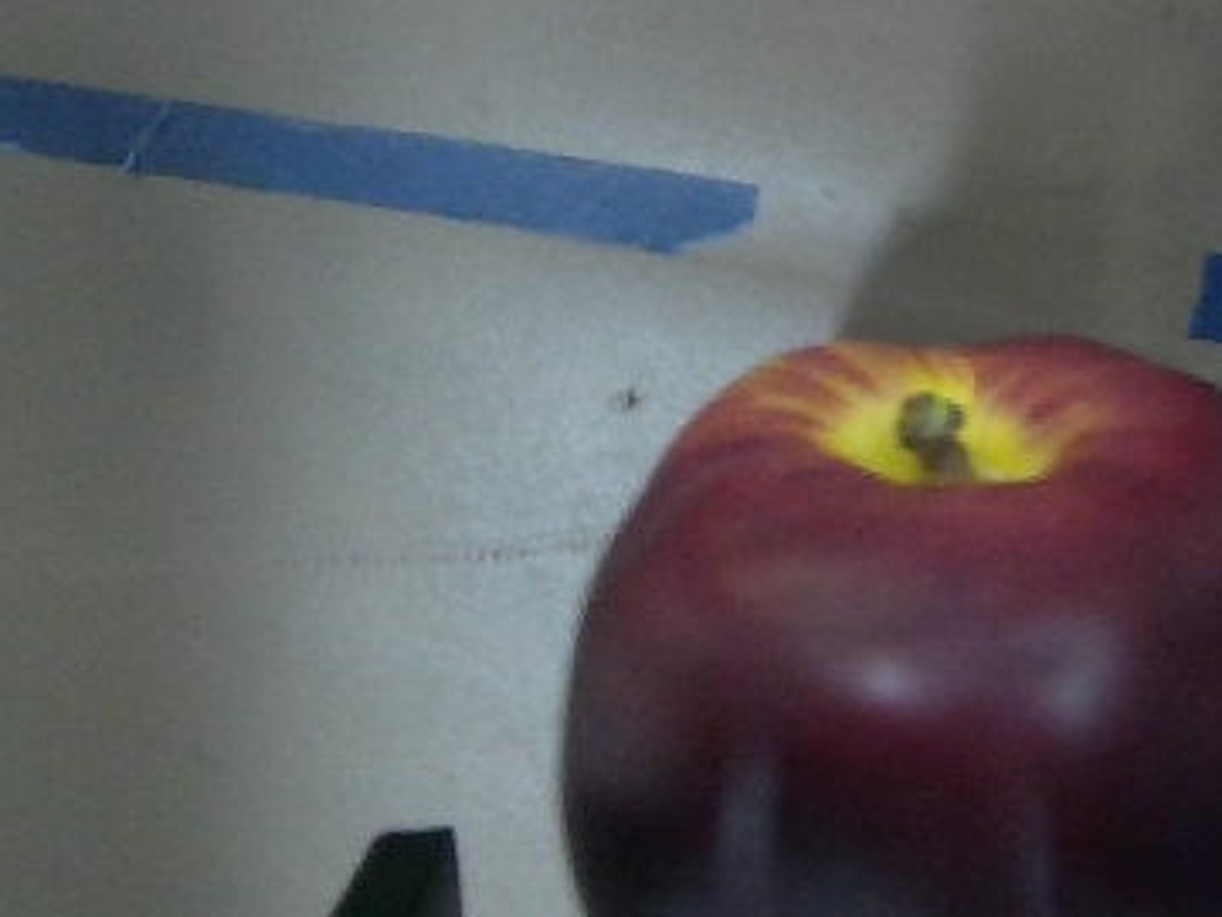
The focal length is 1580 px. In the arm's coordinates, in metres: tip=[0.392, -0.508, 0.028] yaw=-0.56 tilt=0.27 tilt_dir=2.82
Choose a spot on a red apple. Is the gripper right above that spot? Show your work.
Red apple: pixel (979, 711)
Where the gripper would land: (931, 857)
Gap right in the image: about 0.011 m
Gap up in the image: about 0.030 m
Image right, in the arm's axes = (cos(yaw), sin(yaw)) = (cos(-0.56), sin(-0.56)) = (0.847, -0.531)
Image up, in the arm's axes = (-sin(yaw), cos(yaw)) = (0.531, 0.847)
Move = gap right * image right + gap up * image up = 0.011 * (0.847, -0.531) + 0.030 * (0.531, 0.847) = (0.025, 0.020) m
Goal = tip + move = (0.392, -0.508) + (0.025, 0.020) = (0.417, -0.488) m
Length of the move = sqrt(0.025^2 + 0.020^2) = 0.032 m
Lined up (within 0.02 m)? 0.032 >= 0.02, so no
